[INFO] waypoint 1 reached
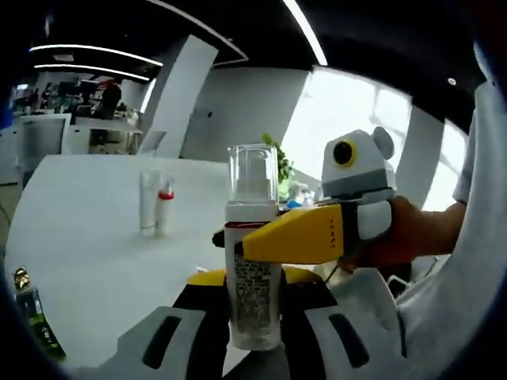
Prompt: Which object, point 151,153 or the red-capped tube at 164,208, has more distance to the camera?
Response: I think point 151,153.

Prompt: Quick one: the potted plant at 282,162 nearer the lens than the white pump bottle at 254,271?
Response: No.

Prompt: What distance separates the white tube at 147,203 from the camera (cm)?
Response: Around 34.5 cm.

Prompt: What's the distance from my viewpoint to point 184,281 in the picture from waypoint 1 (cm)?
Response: I'd estimate 31.2 cm.

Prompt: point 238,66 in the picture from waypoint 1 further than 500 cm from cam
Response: No.

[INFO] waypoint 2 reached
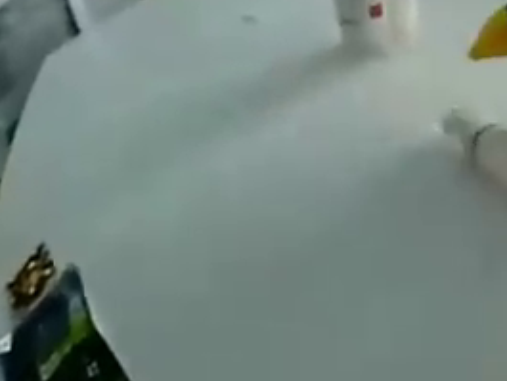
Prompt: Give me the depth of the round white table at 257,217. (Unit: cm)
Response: That's 28.6 cm.

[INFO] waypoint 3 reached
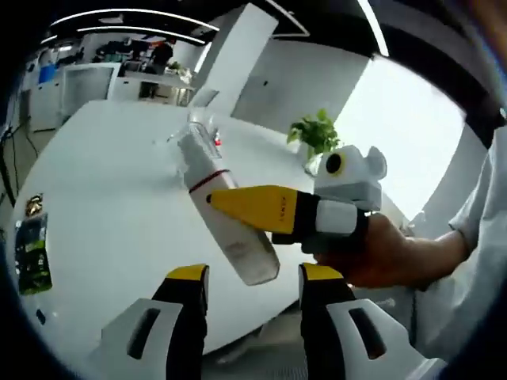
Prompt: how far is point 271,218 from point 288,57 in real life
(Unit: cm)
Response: Around 367.2 cm, point to point.

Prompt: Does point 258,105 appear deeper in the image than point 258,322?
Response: Yes.

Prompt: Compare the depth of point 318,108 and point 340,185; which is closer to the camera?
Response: Point 340,185 is in front.

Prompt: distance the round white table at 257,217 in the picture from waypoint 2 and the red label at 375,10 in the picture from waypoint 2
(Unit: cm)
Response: Roughly 23.1 cm.

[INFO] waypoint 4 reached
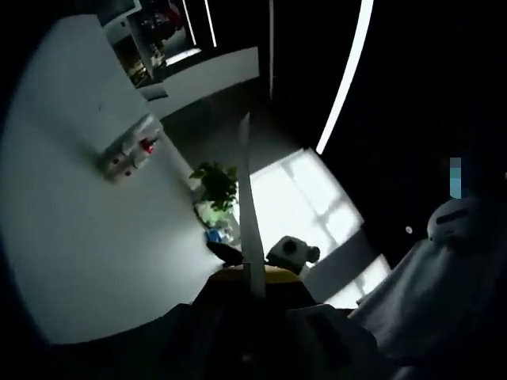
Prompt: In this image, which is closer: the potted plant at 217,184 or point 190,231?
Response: Point 190,231 is closer.

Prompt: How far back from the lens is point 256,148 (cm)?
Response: I'd say 294.4 cm.

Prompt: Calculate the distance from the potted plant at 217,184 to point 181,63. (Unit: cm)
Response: 255.3 cm or so.

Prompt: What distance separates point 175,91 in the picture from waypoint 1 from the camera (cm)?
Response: I'd say 226.3 cm.

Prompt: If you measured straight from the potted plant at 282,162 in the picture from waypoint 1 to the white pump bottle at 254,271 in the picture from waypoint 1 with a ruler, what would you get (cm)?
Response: Best guess: 108.0 cm.

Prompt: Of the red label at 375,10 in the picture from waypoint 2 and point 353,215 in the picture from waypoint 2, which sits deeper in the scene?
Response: That's the red label at 375,10 in the picture from waypoint 2.

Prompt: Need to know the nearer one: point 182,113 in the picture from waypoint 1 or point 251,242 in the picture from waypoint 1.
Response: Point 251,242 in the picture from waypoint 1 is closest.

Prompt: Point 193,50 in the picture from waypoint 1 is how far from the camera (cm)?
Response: 201.7 cm.

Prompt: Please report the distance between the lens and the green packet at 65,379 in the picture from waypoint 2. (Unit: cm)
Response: It's roughly 24.8 cm from the lens.

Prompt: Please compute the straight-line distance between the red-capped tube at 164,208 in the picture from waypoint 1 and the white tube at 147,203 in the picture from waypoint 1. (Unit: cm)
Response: Roughly 5.0 cm in a straight line.

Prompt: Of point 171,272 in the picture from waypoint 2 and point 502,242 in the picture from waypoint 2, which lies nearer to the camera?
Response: I'd say point 502,242 in the picture from waypoint 2.

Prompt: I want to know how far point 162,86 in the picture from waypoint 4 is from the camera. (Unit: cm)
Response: Roughly 123.4 cm from the viewpoint.

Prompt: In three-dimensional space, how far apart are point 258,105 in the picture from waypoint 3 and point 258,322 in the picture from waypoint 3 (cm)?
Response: Around 352.1 cm.

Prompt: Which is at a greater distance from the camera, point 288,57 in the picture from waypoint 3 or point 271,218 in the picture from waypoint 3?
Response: My answer is point 288,57 in the picture from waypoint 3.

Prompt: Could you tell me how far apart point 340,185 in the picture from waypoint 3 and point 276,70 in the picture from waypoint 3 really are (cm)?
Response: Roughly 357.7 cm in a straight line.

